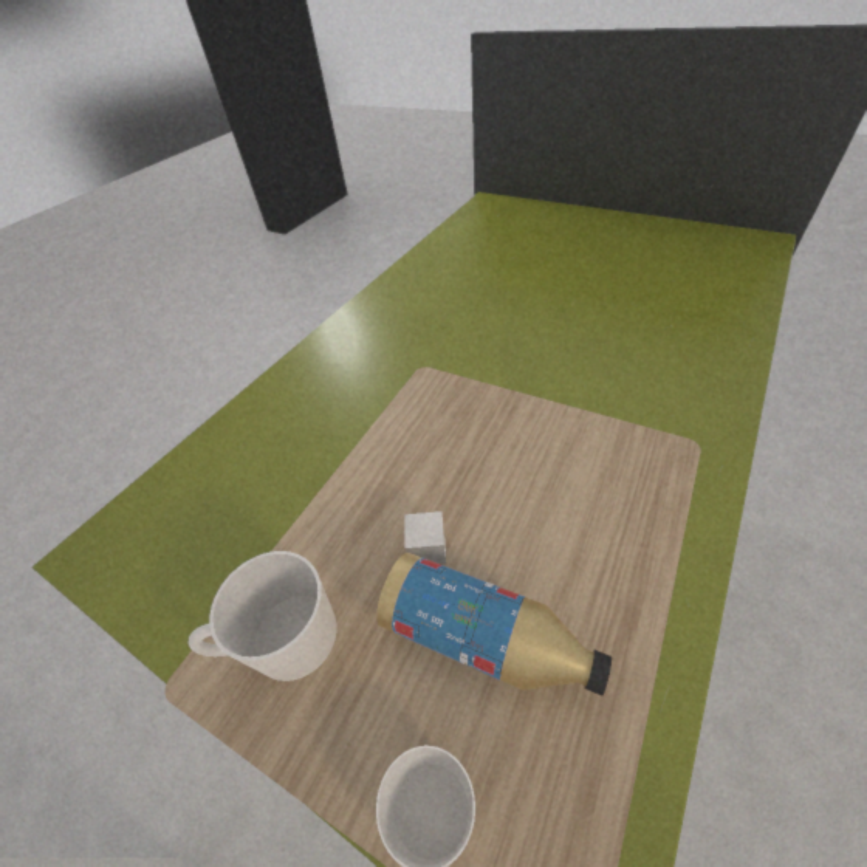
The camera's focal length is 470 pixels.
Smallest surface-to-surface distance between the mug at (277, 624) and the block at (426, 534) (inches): 3.2
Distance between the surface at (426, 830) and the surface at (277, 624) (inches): 8.2
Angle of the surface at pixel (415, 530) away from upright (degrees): 90
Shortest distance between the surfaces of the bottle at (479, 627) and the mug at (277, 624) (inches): 1.7
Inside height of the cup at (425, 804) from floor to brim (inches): 1.7
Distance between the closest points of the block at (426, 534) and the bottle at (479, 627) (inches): 0.3
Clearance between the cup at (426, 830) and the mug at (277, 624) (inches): 4.2
